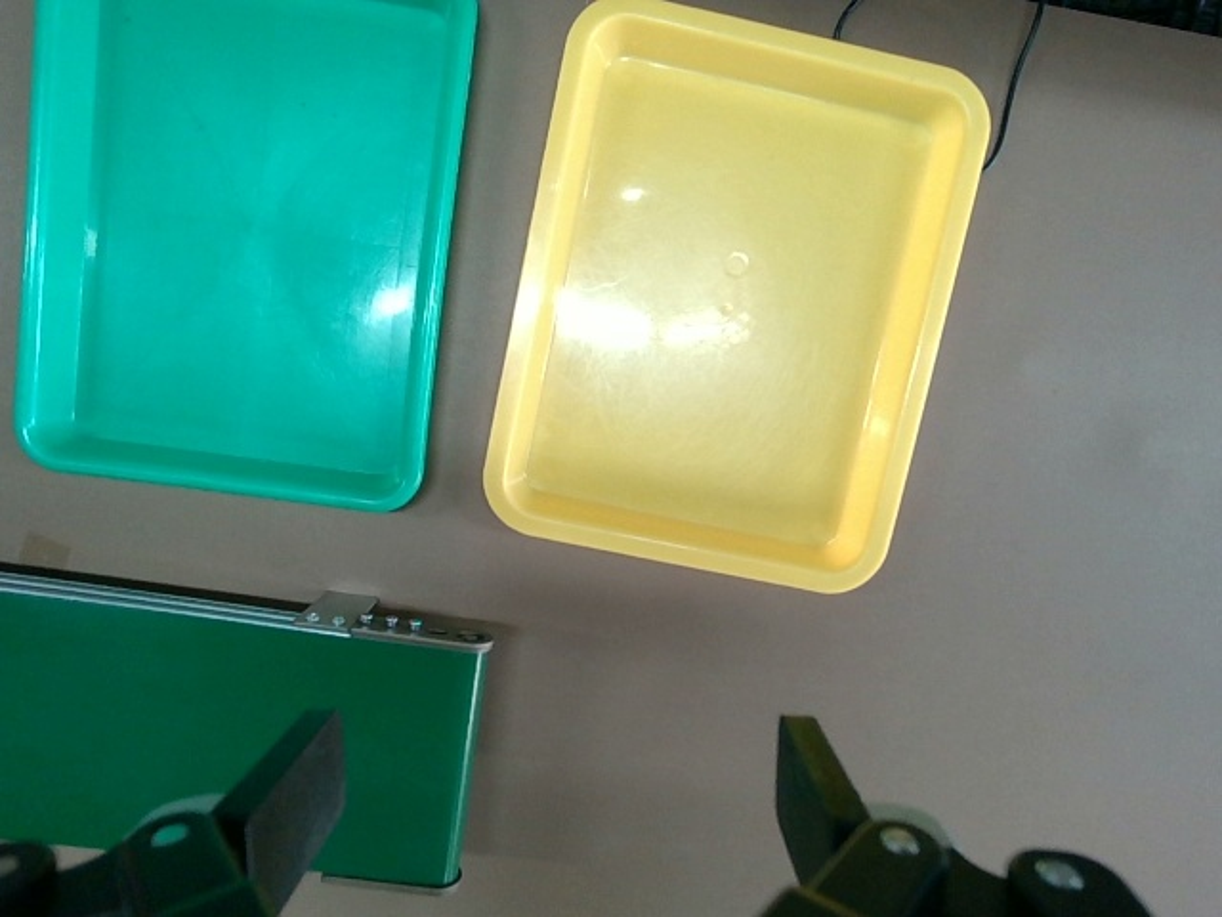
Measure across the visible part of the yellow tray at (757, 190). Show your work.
Actual span ~ 26.2 cm
Edges: (528, 253), (938, 341)
Apparent span = sqrt((938 - 528)**2 + (341 - 253)**2) = 419 px
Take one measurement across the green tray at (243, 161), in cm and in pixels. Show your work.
Actual span ~ 25.2 cm
Edges: (28, 235), (446, 256)
Apparent span = sqrt((446 - 28)**2 + (256 - 235)**2) = 419 px
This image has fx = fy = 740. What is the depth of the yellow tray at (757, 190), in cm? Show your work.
Distance from the camera = focal length * actual span / apparent span = 740 * 26.2 / 419 = 46.3 cm
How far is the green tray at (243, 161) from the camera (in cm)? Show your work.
Distance from the camera = focal length * actual span / apparent span = 740 * 25.2 / 419 = 44.5 cm
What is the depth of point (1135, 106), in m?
0.480
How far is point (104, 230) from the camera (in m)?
0.467
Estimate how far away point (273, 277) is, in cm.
47.3
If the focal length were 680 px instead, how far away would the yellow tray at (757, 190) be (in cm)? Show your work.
Distance from the camera = focal length * actual span / apparent span = 680 * 26.2 / 419 = 42.5 cm
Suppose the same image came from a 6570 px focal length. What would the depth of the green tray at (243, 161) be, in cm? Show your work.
Distance from the camera = focal length * actual span / apparent span = 6570 * 25.2 / 419 = 395.1 cm
